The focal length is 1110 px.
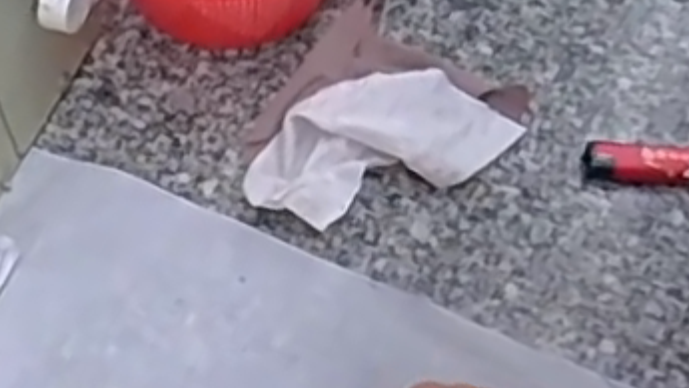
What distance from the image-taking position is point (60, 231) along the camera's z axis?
1.657 ft

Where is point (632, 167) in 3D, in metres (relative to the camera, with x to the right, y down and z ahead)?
(0.136, -0.013, 0.534)

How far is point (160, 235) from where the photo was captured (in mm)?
506

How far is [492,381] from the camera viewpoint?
48.2cm

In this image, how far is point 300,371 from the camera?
47.6 centimetres

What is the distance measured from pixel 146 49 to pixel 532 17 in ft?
0.662

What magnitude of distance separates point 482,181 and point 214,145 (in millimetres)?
130

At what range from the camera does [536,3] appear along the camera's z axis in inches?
23.40

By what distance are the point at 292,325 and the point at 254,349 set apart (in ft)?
0.065

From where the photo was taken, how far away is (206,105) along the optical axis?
552 mm

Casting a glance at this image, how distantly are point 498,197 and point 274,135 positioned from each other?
0.111 metres

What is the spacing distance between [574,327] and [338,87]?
0.154 metres

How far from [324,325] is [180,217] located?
8.4cm

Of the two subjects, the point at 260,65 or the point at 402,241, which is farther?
the point at 260,65

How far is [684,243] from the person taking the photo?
0.523 metres

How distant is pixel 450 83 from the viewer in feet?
1.780

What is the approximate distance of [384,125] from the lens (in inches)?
20.39

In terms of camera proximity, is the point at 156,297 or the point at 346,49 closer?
the point at 156,297

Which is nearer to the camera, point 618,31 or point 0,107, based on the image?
point 0,107

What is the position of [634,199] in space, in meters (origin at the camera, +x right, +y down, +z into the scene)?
(0.137, 0.002, 0.536)

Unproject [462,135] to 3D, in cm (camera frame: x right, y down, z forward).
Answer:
(5.6, -2.8, 53.4)
